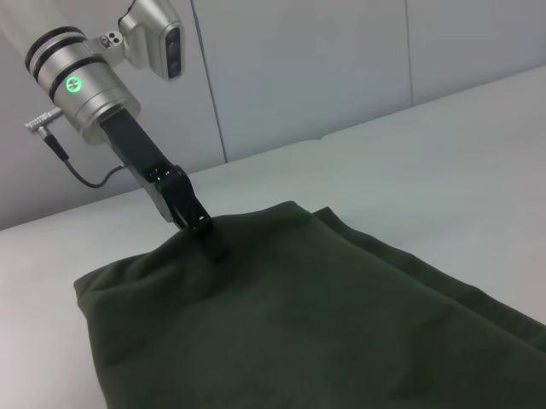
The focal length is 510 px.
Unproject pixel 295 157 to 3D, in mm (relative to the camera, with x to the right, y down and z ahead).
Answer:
(27, -76, 793)

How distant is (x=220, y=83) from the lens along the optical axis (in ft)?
2.634

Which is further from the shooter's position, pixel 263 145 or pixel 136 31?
pixel 263 145

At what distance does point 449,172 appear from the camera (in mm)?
617

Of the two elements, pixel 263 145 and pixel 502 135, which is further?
pixel 263 145

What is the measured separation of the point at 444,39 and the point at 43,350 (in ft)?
2.785

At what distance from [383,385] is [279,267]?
16.5 centimetres

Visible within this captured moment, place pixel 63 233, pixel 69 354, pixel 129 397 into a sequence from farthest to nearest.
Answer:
pixel 63 233, pixel 69 354, pixel 129 397

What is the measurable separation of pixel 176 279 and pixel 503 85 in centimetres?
79.9

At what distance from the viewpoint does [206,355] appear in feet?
1.170

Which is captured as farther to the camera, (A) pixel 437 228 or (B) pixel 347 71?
(B) pixel 347 71

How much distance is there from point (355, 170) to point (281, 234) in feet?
0.739

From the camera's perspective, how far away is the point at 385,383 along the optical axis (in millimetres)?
307

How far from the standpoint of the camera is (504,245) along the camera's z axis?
435 millimetres

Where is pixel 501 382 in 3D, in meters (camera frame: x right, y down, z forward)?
(0.124, 0.098, 0.290)

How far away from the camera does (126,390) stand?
0.340m

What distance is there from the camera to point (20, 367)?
1.283 ft

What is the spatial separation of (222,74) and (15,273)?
416 millimetres

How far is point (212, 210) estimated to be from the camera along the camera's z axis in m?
0.638

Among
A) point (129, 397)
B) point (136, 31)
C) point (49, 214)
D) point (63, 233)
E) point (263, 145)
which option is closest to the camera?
point (129, 397)

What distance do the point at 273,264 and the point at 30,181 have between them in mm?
446

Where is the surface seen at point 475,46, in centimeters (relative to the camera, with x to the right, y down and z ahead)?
(37.6, -30.5, 99.3)

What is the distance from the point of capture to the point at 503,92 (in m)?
0.935
